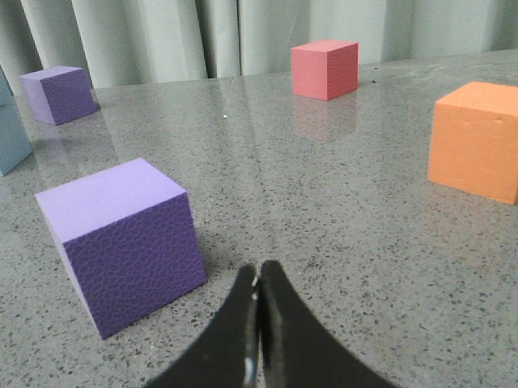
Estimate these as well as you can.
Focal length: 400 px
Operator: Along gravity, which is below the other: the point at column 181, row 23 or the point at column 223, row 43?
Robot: The point at column 223, row 43
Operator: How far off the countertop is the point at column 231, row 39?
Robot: 5.6 centimeters
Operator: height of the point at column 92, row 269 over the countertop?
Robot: 4.1 centimeters
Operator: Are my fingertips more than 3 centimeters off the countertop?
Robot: Yes
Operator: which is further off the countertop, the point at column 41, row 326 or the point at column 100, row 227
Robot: The point at column 100, row 227
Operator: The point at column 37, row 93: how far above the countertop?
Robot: 4.1 centimeters
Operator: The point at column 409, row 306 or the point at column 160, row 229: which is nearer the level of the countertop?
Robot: The point at column 409, row 306
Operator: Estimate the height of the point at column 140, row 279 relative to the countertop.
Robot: 2.3 centimeters
